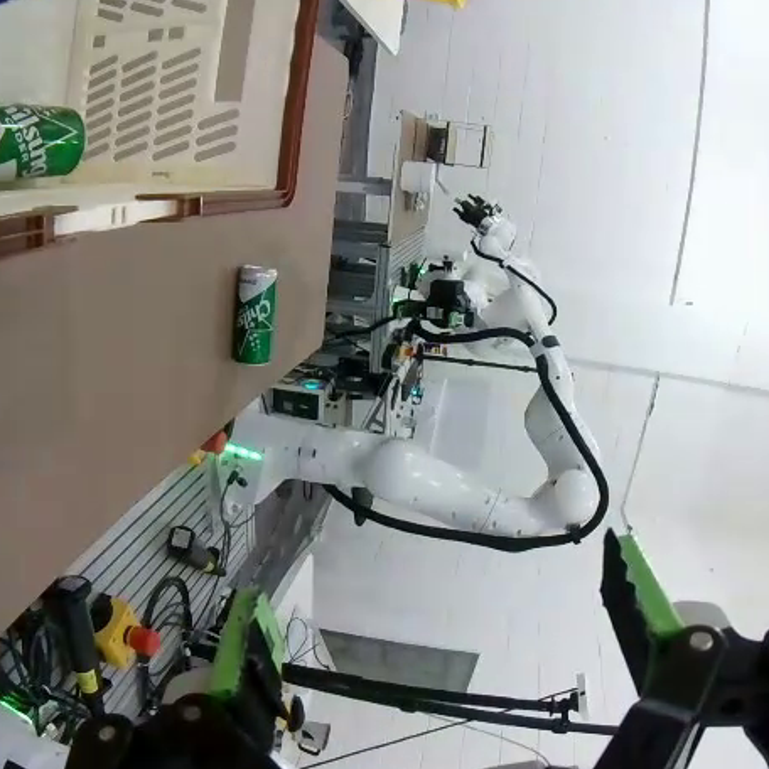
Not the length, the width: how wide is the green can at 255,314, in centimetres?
Around 5.6 centimetres, I'd say.

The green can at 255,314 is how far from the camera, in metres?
0.801 metres, roughly.

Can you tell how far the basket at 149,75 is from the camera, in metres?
About 0.373 metres from the camera.

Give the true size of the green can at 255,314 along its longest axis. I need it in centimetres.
I'd say 13.2 centimetres.

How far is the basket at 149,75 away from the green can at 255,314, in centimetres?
Around 44.4 centimetres, point to point.

